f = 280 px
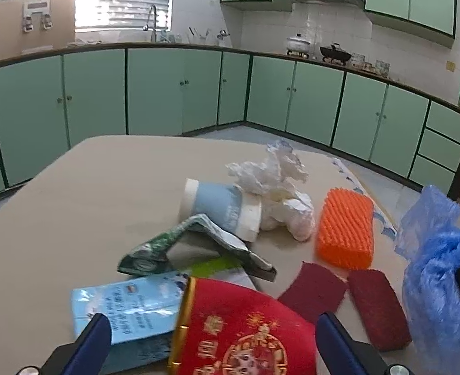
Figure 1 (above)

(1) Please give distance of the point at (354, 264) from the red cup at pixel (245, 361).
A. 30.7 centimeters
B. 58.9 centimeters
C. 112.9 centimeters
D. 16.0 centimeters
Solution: D.
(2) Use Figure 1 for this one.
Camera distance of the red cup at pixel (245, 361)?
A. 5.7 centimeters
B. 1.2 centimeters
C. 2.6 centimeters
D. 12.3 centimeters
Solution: D.
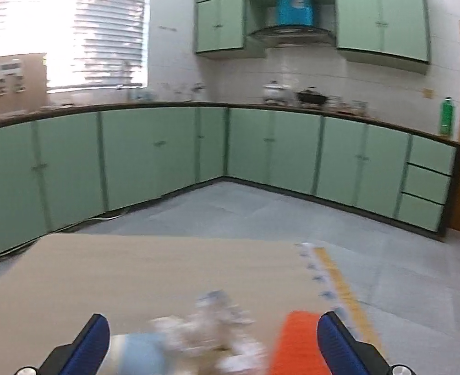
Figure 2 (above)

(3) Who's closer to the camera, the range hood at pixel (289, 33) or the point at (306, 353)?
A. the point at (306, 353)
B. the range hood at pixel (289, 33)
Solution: A.
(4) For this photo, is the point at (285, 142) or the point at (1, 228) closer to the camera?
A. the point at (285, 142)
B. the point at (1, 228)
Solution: B.
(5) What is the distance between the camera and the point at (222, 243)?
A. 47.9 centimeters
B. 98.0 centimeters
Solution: A.
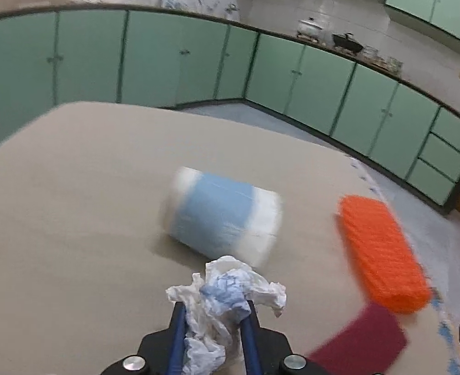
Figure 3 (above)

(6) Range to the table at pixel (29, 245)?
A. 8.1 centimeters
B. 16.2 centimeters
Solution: B.
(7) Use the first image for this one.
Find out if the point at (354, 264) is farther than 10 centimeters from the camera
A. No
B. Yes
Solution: B.
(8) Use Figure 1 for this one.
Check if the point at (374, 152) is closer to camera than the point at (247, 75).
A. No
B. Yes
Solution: B.
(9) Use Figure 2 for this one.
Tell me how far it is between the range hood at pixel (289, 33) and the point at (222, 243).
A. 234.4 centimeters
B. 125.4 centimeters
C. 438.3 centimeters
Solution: A.
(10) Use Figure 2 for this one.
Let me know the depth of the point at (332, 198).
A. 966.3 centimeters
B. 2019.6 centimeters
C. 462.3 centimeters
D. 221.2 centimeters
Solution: D.
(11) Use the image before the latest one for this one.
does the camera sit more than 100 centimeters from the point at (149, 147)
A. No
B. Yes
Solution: B.
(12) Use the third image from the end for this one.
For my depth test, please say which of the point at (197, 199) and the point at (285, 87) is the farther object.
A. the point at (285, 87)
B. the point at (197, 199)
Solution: A.
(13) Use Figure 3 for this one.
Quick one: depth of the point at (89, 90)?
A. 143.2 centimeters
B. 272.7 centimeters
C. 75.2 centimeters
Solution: A.
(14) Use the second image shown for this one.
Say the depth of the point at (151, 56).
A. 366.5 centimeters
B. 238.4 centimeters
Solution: B.
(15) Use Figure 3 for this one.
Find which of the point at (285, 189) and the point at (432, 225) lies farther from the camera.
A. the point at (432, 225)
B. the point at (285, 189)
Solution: A.
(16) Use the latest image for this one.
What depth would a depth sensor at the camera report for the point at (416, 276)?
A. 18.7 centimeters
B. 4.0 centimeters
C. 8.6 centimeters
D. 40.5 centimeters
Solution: A.
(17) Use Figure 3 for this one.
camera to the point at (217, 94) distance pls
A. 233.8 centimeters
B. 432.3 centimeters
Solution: A.
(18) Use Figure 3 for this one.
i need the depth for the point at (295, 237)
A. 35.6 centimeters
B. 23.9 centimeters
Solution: B.
